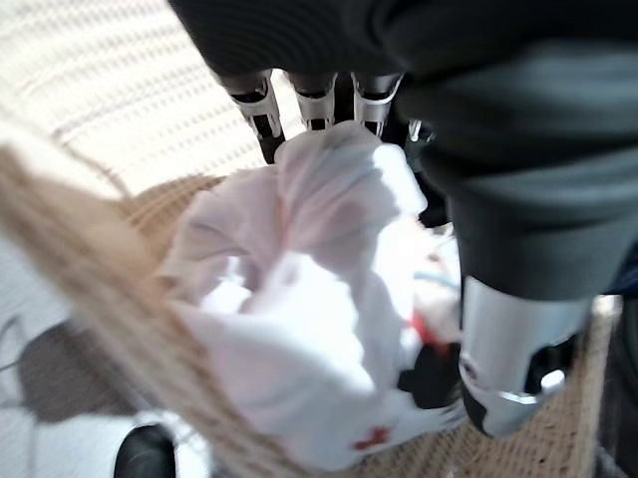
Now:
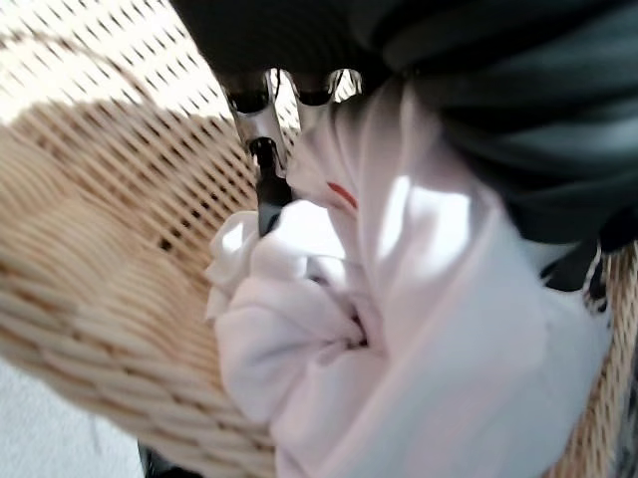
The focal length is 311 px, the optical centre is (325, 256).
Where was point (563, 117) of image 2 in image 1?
on the gripper
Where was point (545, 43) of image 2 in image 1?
on the gripper
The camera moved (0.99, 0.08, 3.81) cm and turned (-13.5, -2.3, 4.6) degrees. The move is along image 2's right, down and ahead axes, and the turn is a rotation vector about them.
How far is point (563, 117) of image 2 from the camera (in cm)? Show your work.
In image 1: it moves with the camera, so can't triangulate
Depth ~ 5.0 cm
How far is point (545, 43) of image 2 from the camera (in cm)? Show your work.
In image 1: it moves with the camera, so can't triangulate
Depth ~ 4.4 cm
